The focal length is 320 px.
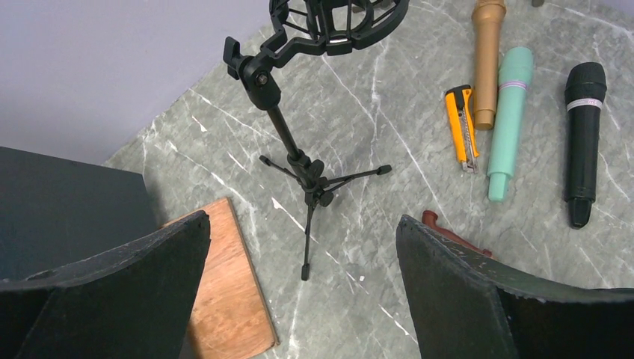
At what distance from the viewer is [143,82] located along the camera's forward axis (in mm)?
525

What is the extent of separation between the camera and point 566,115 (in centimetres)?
46.4

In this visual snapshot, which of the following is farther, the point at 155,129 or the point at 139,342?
the point at 155,129

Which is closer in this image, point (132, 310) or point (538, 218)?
point (132, 310)

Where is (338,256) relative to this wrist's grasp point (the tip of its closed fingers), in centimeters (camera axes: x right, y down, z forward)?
(3.7, 8.5, 29.6)

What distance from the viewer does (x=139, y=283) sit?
0.089 metres

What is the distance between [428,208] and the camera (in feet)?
1.471

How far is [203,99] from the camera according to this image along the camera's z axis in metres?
0.574

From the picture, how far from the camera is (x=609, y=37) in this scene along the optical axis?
19.57 inches

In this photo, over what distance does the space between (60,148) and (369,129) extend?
0.484m

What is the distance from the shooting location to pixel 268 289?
44.4 centimetres

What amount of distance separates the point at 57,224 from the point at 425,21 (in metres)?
0.615

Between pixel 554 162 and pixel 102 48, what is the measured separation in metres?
0.654

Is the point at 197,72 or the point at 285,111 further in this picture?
the point at 197,72

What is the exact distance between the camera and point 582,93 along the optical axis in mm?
432

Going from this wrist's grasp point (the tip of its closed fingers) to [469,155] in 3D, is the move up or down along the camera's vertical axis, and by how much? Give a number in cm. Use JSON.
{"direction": "up", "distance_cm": 5.3}

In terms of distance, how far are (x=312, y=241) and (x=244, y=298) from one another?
118 millimetres

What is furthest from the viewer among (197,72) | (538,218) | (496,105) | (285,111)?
(197,72)

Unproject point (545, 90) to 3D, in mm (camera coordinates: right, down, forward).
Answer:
(346, -138, 482)

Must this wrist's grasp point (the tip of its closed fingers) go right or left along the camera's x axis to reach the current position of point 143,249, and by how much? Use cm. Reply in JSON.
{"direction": "left", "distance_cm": 4.6}

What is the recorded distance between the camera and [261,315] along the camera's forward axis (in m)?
0.421

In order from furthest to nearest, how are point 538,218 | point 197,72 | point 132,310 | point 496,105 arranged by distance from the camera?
point 197,72 → point 496,105 → point 538,218 → point 132,310

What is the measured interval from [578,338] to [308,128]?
1.597 feet

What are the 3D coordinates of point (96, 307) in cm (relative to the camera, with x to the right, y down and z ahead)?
(-4.9, 2.8, 7.2)

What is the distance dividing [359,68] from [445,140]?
0.619ft

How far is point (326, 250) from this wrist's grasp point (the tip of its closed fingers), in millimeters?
312

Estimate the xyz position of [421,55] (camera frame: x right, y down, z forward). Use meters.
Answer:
(0.176, -0.210, 0.537)
